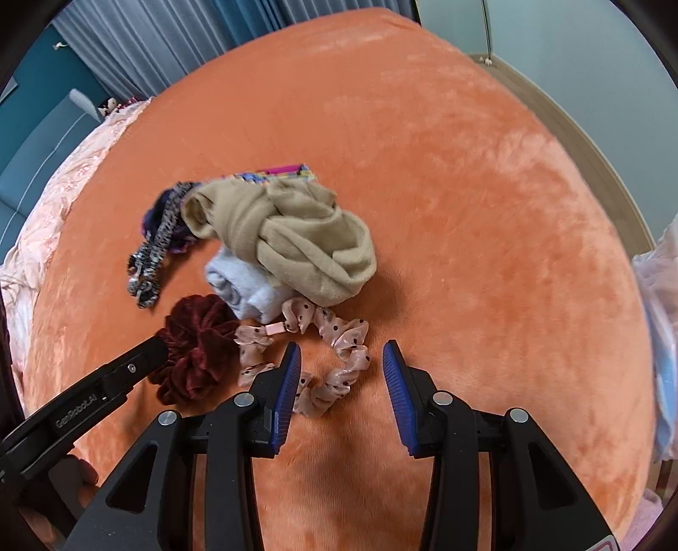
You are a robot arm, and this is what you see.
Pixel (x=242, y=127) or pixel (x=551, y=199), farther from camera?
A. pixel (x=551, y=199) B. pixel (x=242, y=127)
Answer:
B
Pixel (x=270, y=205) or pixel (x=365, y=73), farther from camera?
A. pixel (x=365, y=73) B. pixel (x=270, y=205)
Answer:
A
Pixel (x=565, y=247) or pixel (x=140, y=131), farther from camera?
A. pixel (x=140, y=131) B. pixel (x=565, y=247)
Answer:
A
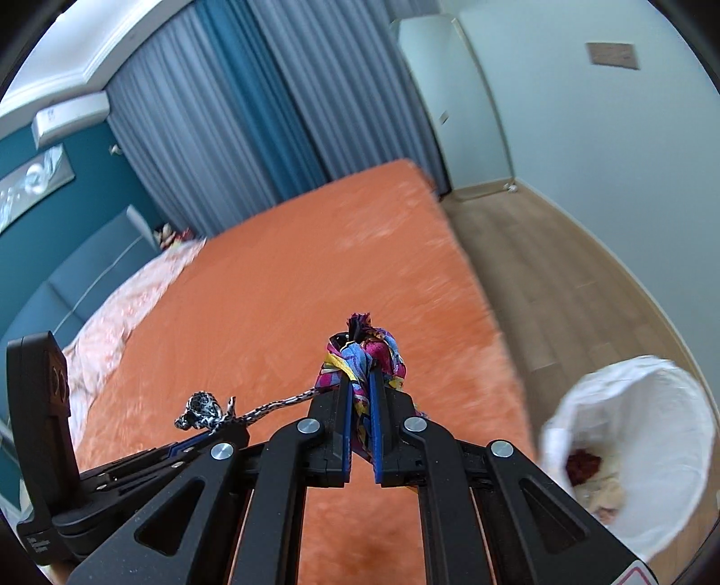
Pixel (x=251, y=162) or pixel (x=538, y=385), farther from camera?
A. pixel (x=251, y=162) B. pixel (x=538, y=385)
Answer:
A
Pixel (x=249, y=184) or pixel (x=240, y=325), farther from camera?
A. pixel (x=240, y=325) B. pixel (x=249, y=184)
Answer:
B
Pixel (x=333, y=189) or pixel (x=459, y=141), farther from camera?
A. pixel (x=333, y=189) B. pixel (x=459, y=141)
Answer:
B
